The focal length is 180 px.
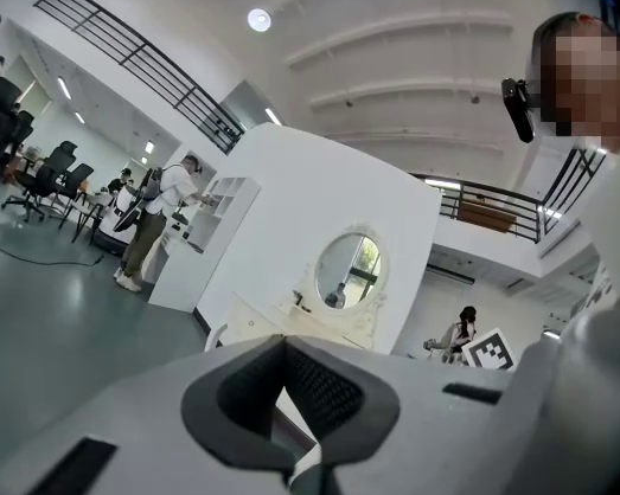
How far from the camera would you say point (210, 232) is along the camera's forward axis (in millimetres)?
2180

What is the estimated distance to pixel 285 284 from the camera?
4.814 ft

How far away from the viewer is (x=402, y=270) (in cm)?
113.7

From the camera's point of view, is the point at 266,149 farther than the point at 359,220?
Yes

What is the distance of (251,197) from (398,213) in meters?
1.751

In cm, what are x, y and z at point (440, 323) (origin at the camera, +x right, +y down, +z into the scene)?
(228.4, 128.8, 267.6)

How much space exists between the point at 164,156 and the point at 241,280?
14.306 feet

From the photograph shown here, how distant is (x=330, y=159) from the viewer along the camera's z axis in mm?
1912

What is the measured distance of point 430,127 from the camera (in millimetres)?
4324

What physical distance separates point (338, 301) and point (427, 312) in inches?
103.19

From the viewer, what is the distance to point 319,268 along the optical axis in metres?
1.397

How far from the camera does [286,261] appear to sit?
61.76 inches

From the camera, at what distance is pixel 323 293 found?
1.306 metres

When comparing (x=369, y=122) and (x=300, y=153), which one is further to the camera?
(x=369, y=122)

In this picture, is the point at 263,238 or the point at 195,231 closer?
the point at 263,238

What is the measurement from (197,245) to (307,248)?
165.9 cm

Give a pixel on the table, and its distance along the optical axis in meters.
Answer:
[295,322], 1.221 meters

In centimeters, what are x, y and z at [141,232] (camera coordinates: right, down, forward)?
(-182.5, -17.4, 145.1)
